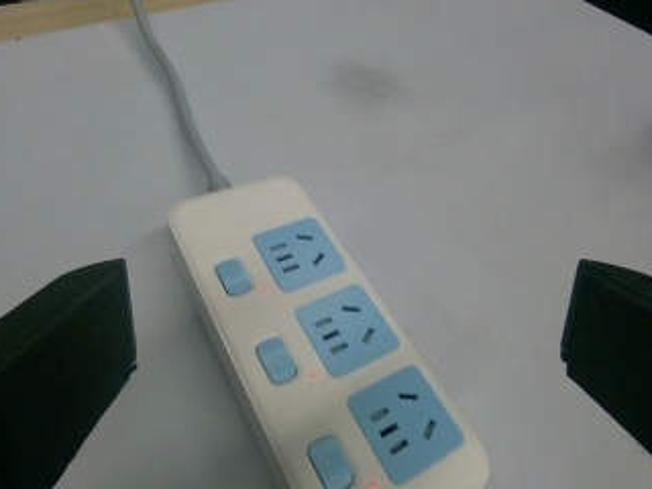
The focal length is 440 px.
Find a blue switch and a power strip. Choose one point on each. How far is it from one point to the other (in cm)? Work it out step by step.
Blue switch: at (327, 455), depth ≈ 15.6 cm
Power strip: at (357, 420), depth ≈ 16.4 cm
Offset in the image plane ≈ 1.5 cm
Depth offset = 16.4 - 15.6 = 0.8 cm
Straight-line distance = √(offset in the image plane² + depth offset²) = √(1.5² + 0.8²) = 1.7 cm
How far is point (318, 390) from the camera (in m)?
0.17
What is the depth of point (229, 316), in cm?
18.3
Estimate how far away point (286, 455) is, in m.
0.15
